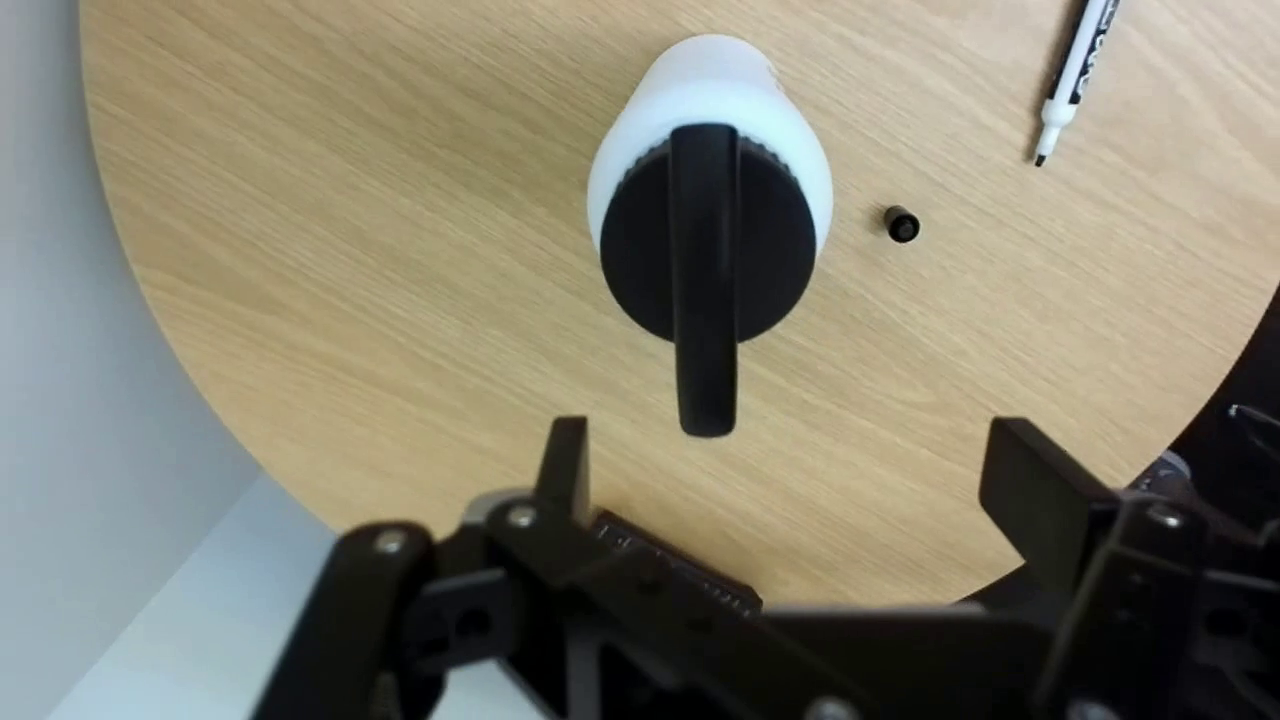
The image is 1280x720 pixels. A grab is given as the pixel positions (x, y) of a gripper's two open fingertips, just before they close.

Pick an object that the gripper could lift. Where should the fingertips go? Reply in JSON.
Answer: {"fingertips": [[871, 239], [926, 200]]}

